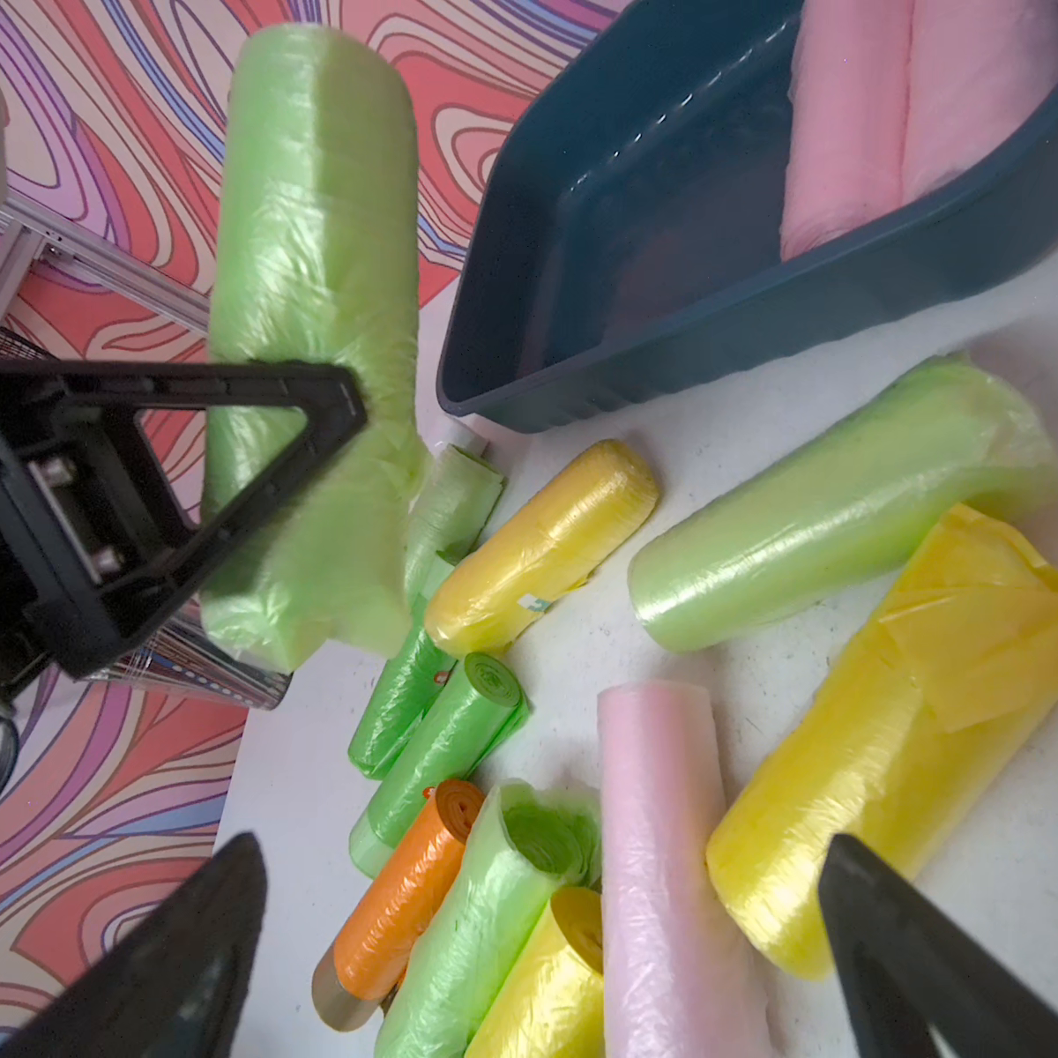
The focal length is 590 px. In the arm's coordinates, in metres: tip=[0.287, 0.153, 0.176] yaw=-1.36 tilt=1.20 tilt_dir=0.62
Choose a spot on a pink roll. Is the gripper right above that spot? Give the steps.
Pink roll: at (685, 1001)
Where the gripper would land: (912, 901)
Gap right in the image ≈ -0.068 m
Gap up in the image ≈ -0.026 m
Image right, in the arm's axes = (cos(yaw), sin(yaw)) = (cos(-1.36), sin(-1.36)) = (0.209, -0.978)
Image up, in the arm's axes = (-sin(yaw), cos(yaw)) = (0.978, 0.209)
Move = gap right × image right + gap up × image up = -0.068 × (0.209, -0.978) + (-0.026) × (0.978, 0.209) = (-0.040, 0.061) m
New position = tip + move = (0.287, 0.153) + (-0.040, 0.061) = (0.247, 0.214) m
Distance to move = √((-0.040)² + 0.061²) = 0.073 m
Lined up (within 0.02 m)? 0.073 ≥ 0.02, so no
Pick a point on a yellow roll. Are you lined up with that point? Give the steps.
Yellow roll: at (985, 633)
Where the gripper would land: (912, 901)
Gap right in the image ≈ 0.052 m
Gap up in the image ≈ 0.057 m
Image right, in the arm's axes = (cos(yaw), sin(yaw)) = (cos(-1.36), sin(-1.36)) = (0.209, -0.978)
Image up, in the arm's axes = (-sin(yaw), cos(yaw)) = (0.978, 0.209)
Move = gap right × image right + gap up × image up = 0.052 × (0.209, -0.978) + 0.057 × (0.978, 0.209) = (0.067, -0.039) m
New position = tip + move = (0.287, 0.153) + (0.067, -0.039) = (0.354, 0.114) m
Distance to move = √(0.067² + (-0.039)²) = 0.078 m
Lined up (within 0.02 m)? 0.078 ≥ 0.02, so no
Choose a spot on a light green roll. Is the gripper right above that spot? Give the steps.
Light green roll: at (315, 292)
Where the gripper would land: (912, 901)
Gap right in the image ≈ -0.038 m
Gap up in the image ≈ 0.125 m
Image right, in the arm's axes = (cos(yaw), sin(yaw)) = (cos(-1.36), sin(-1.36)) = (0.209, -0.978)
Image up, in the arm's axes = (-sin(yaw), cos(yaw)) = (0.978, 0.209)
Move = gap right × image right + gap up × image up = -0.038 × (0.209, -0.978) + 0.125 × (0.978, 0.209) = (0.114, 0.063) m
New position = tip + move = (0.287, 0.153) + (0.114, 0.063) = (0.401, 0.216) m
Distance to move = √(0.114² + 0.063²) = 0.130 m
Lined up (within 0.02 m)? 0.130 ≥ 0.02, so no
